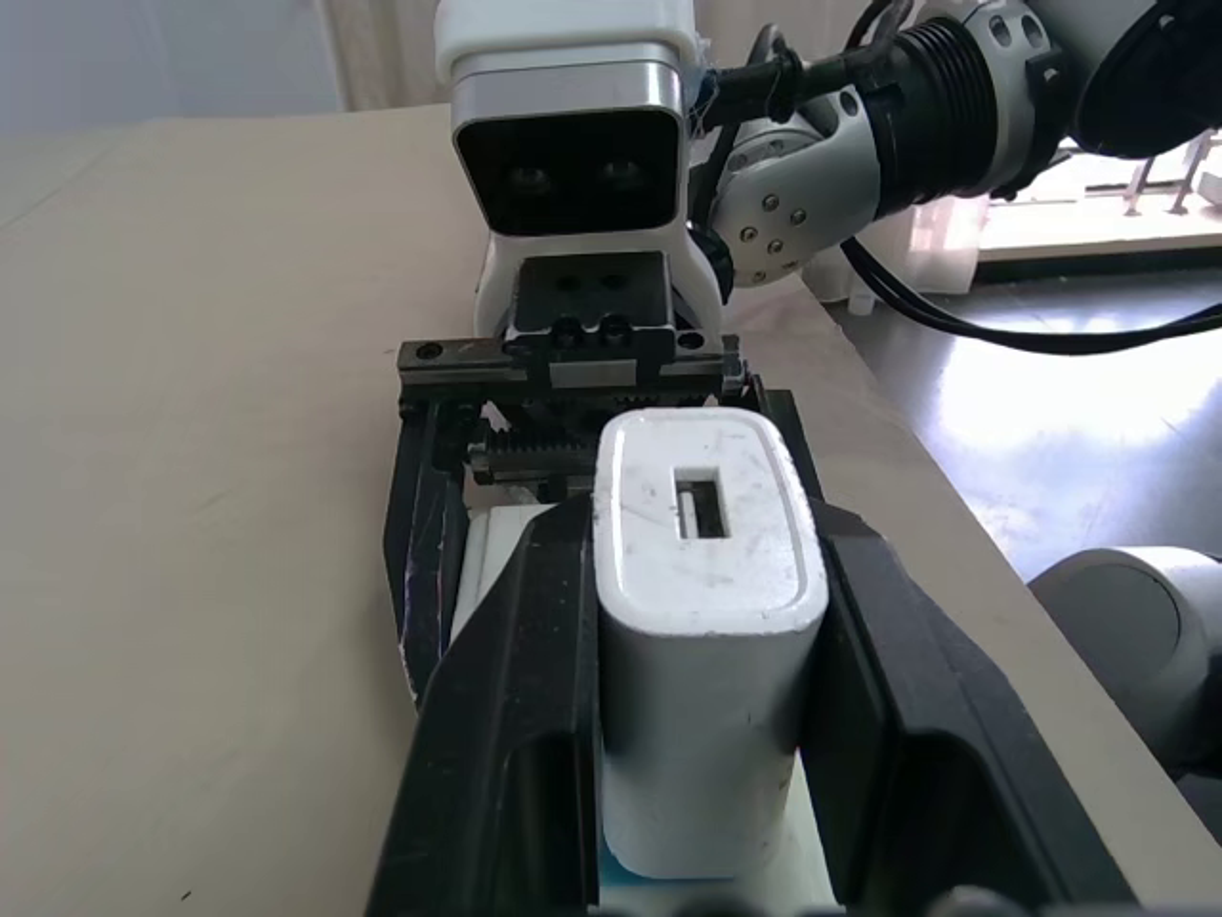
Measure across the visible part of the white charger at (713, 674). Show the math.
Physical size ≈ 5.8 cm
Endpoints: (704, 407), (721, 875)
Size in pixels = √((721 - 704)² + (875 - 407)²) = 468 px
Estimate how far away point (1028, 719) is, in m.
0.062
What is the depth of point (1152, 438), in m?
1.361
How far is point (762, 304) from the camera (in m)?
0.304
